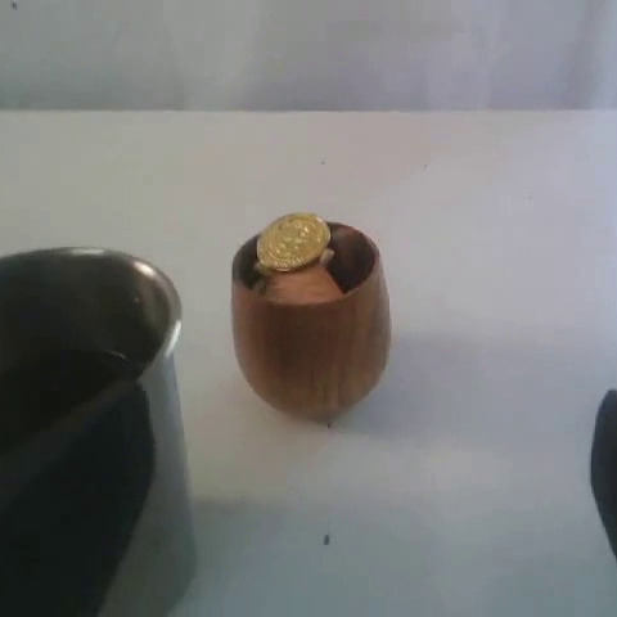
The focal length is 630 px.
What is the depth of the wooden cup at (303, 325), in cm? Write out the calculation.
Physical span ≈ 6.8 cm
Endpoints: (234, 335), (388, 313)
Span in the image = √((388 − 234)² + (335 − 313)²) = 156 px
Distance = focal length × physical span / span in the image = 630 × 6.8 / 156 = 27.5 cm
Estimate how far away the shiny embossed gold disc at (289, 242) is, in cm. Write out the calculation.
Physical span ≈ 3.3 cm
Endpoints: (257, 242), (328, 242)
Span in the image = 328 − 257 = 71 px
Distance = focal length × physical span / span in the image = 630 × 3.3 / 71 = 29.3 cm
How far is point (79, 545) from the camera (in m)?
0.084
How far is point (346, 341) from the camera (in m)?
0.262
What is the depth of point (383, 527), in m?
0.261
